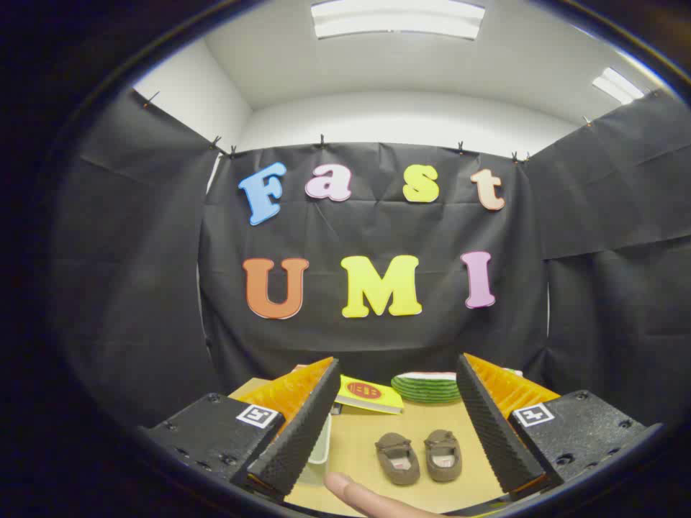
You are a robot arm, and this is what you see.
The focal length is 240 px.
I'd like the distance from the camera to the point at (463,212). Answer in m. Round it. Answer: 1.12 metres.
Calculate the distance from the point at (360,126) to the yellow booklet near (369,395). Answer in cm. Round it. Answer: 188 centimetres.
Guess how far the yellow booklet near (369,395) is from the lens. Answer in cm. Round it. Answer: 69 centimetres.
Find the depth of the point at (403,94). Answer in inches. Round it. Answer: 62 inches.
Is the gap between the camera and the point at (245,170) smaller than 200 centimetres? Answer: Yep.
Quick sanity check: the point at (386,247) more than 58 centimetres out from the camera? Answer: Yep.
